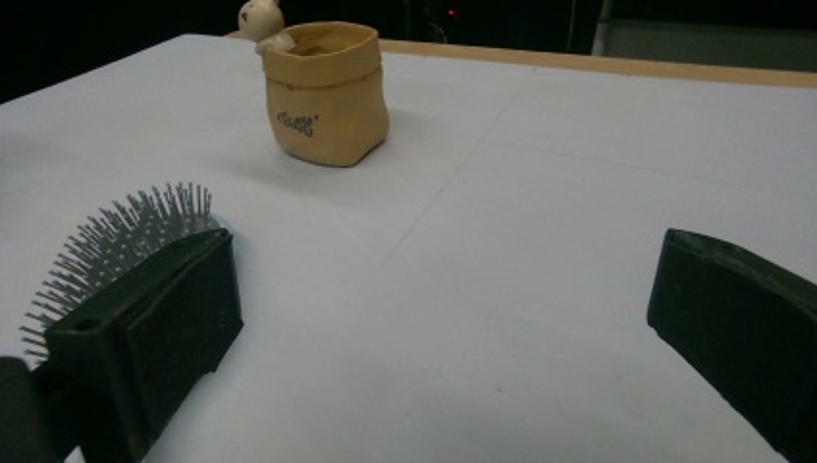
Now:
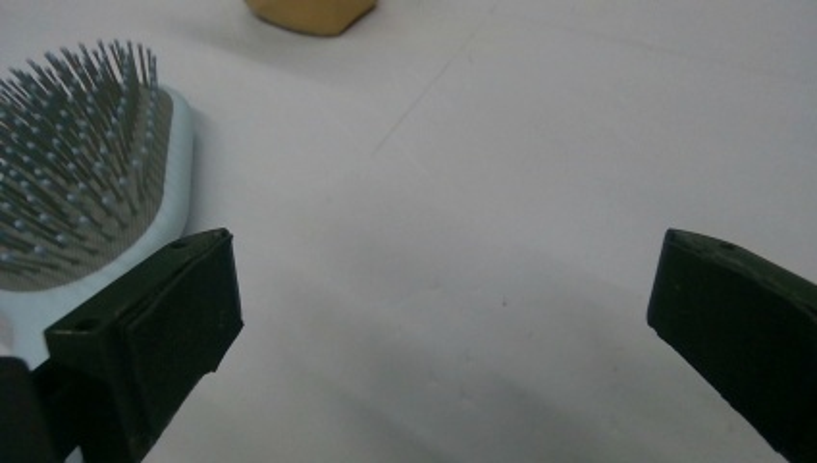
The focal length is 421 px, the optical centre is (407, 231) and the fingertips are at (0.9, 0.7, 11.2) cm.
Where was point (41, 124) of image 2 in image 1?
[113, 246]
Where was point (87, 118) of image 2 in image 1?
[146, 240]
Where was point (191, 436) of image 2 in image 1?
out of view
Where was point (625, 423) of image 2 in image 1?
out of view
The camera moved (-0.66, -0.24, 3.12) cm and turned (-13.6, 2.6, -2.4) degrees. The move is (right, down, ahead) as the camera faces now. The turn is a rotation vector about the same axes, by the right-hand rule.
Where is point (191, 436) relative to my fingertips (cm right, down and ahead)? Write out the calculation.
Match in image 1: out of view, so can't triangulate
Depth by eye ≈ 12.0 cm
Right of the camera = (x - centre x) · depth / focal length = (191 - 407) · 12.0 / 421 = -6.2 cm
Down from the camera = (y - centre y) · depth / focal length = (436 - 231) · 12.0 / 421 = 5.8 cm
From the fingertips = (right, down, depth) - fingertips = (-6.2, 5.8, 12.0) - (0.9, 0.7, 11.2) = (-7.1, 5.1, 0.8) cm
Between the fingers? no
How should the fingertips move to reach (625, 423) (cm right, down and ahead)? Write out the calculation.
Match in image 1: out of view, so can't triangulate
Depth by eye ≈ 12.0 cm
Right of the camera = (x - centre x) · depth / focal length = (625 - 407) · 12.0 / 421 = 6.2 cm
Down from the camera = (y - centre y) · depth / focal length = (423 - 231) · 12.0 / 421 = 5.5 cm
From the fingertips = (right, down, depth) - fingertips = (6.2, 5.5, 12.0) - (0.9, 0.7, 11.2) = (5.3, 4.8, 0.8) cm
Between the fingers? no
